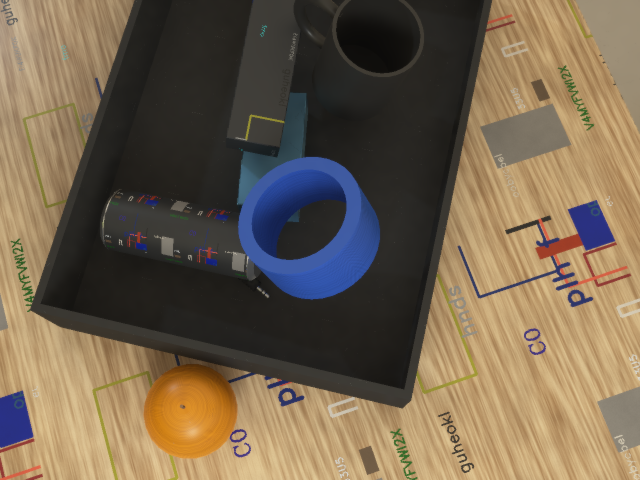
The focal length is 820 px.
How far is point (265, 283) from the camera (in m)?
0.71
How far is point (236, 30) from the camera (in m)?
0.78
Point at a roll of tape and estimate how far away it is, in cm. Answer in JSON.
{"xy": [286, 201], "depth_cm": 65.8}
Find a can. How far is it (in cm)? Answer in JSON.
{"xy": [175, 233], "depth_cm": 66.6}
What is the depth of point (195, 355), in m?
0.67
